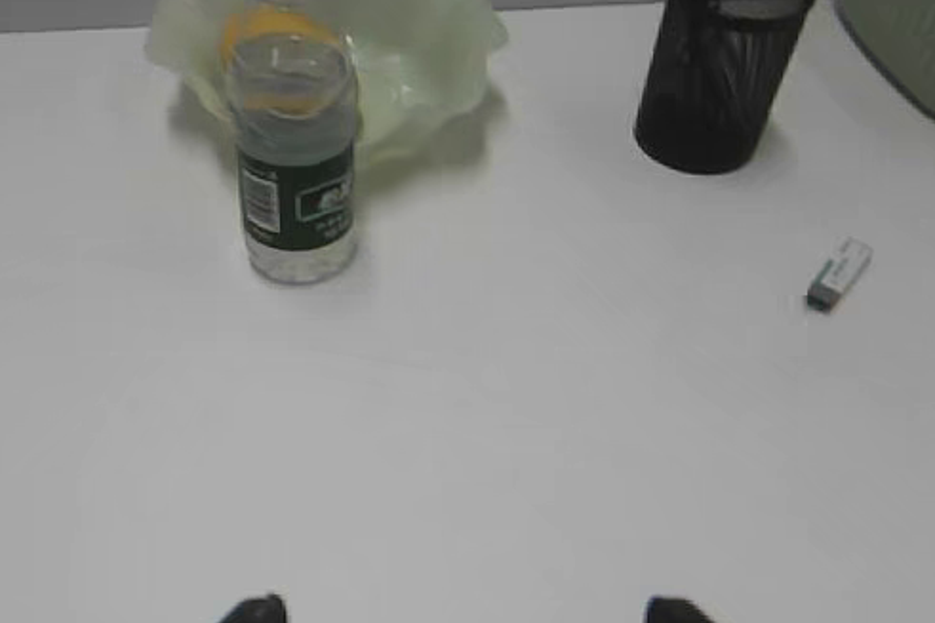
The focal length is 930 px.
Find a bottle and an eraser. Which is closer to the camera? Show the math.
Bottle: pixel (292, 80), depth: about 41.8 cm
Eraser: pixel (846, 265), depth: about 51.2 cm
Depths: 41.8 < 51.2
Closer to the camera: bottle
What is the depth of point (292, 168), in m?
0.44
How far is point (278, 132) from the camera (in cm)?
42.7
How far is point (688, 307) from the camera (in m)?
0.50
